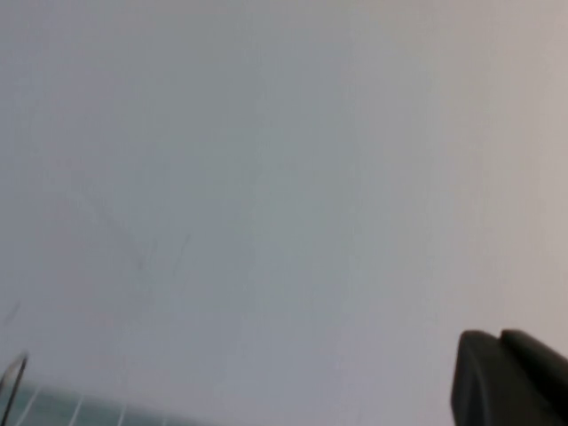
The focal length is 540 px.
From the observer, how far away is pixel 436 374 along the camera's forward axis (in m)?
0.67

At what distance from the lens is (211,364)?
24.98 inches

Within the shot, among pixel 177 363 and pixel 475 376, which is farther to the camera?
pixel 177 363

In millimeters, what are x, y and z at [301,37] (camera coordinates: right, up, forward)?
(18, 181, 524)

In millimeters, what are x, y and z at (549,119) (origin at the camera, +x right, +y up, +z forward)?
(280, 111, 569)

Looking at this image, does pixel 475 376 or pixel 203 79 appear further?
pixel 203 79

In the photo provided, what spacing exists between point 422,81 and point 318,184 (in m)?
0.15

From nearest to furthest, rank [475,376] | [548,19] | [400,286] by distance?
[475,376], [548,19], [400,286]

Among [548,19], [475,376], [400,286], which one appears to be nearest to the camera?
[475,376]

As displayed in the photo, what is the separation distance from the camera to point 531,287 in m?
0.63

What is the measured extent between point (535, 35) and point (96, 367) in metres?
0.59

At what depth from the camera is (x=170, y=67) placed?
1.738 feet

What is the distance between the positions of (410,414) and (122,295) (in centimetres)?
38.4

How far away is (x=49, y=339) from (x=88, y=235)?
0.436 feet

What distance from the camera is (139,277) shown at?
23.44 inches

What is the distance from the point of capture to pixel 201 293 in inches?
23.87

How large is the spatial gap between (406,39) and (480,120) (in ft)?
0.38

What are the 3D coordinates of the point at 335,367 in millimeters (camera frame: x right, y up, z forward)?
(65, -173, 651)

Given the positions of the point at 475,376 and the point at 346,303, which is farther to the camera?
the point at 346,303

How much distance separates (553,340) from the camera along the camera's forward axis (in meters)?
0.66

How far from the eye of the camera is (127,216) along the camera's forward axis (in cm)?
57.4

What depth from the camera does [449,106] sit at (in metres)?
0.55

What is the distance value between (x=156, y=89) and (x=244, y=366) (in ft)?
1.08
